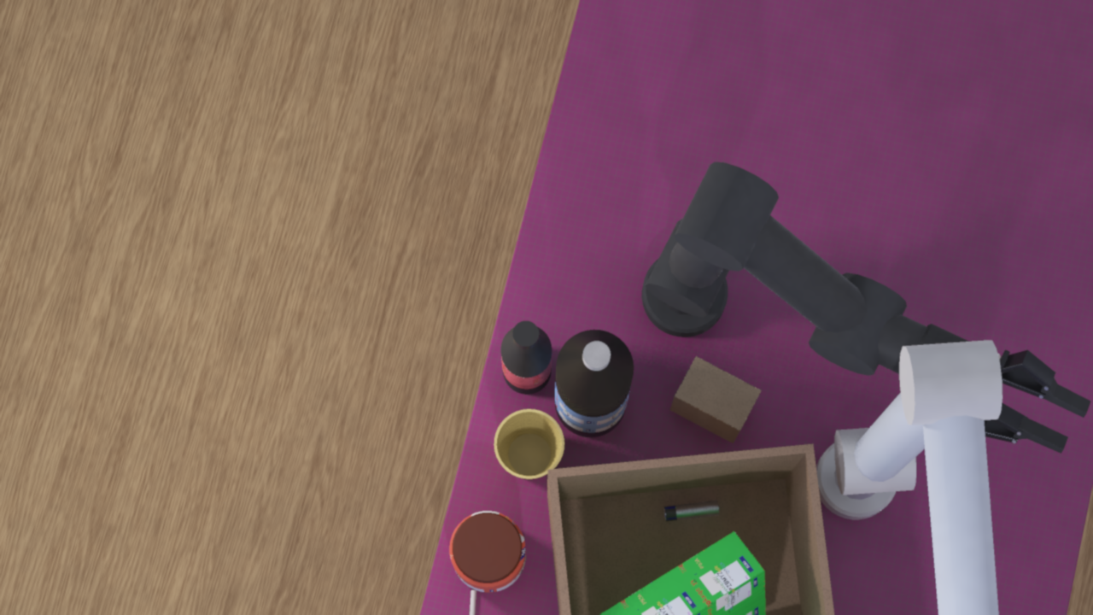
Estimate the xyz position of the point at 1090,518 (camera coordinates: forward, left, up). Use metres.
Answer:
(3.487, -0.849, -0.329)

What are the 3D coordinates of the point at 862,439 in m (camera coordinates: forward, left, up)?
(2.465, -0.349, -0.146)

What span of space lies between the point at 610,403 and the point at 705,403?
177 millimetres

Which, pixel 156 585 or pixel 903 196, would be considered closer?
pixel 903 196

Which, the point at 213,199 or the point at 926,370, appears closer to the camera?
the point at 926,370

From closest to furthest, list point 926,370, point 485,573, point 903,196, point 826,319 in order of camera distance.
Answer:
1. point 926,370
2. point 826,319
3. point 485,573
4. point 903,196

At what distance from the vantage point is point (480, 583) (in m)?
2.615

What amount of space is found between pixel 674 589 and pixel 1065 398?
0.479 meters

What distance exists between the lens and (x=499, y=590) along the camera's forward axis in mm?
2690

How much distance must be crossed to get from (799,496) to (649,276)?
340 mm

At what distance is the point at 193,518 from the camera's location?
348.4 cm

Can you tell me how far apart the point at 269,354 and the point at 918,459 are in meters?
1.210

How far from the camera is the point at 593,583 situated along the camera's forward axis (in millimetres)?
2695

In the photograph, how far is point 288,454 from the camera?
350.5cm

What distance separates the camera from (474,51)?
3.644 meters

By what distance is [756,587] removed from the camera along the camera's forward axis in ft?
8.281

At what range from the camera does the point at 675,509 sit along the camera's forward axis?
2.696 meters
